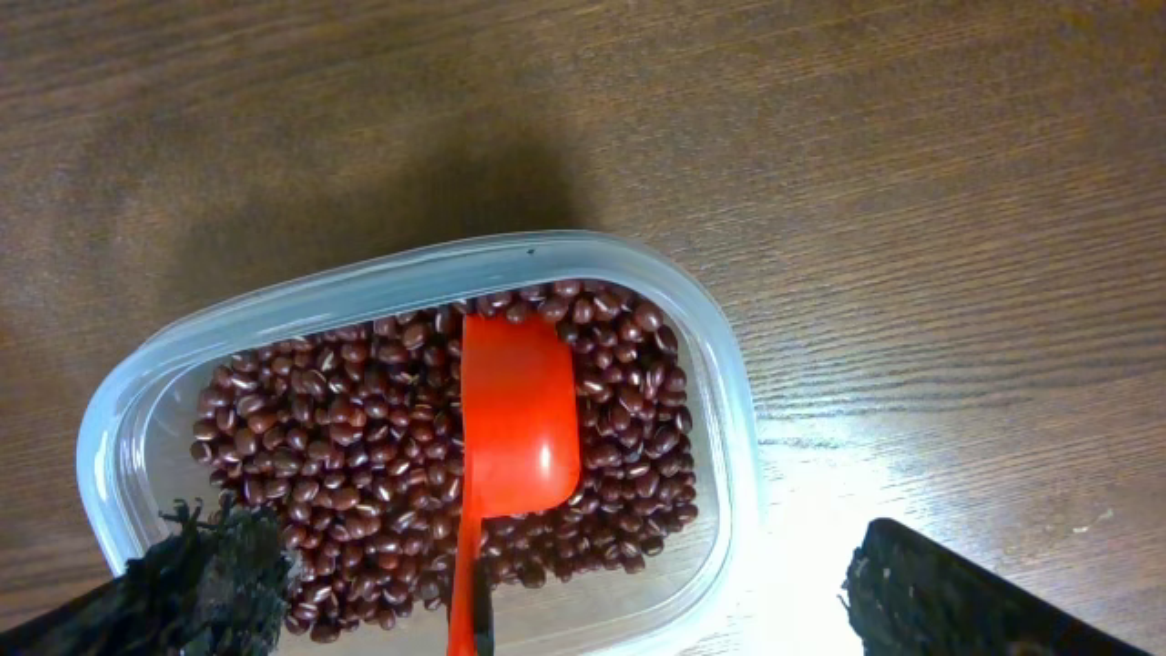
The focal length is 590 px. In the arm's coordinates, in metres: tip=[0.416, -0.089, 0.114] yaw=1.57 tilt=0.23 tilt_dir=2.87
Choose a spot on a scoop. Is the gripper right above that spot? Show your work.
Scoop: pixel (520, 425)
Going straight down, the gripper lands at: (565, 420)
Gap right in the picture ≈ -0.011 m
Gap up in the picture ≈ 0.000 m
Picture right, in the arm's axes = (cos(yaw), sin(yaw)) = (cos(1.57), sin(1.57)) = (0.001, 1.000)
Picture up, in the arm's axes = (-sin(yaw), cos(yaw)) = (-1.000, 0.001)
Move = gap right × picture right + gap up × picture up = -0.011 × (0.001, 1.000) + 0.000 × (-1.000, 0.001) = (0.000, -0.011) m
Goal = tip + move = (0.416, -0.089) + (0.000, -0.011) = (0.416, -0.100) m
Length of the move = √(0.000² + (-0.011)²) = 0.011 m
Lined up (within 0.02 m)? 0.011 < 0.02, so yes
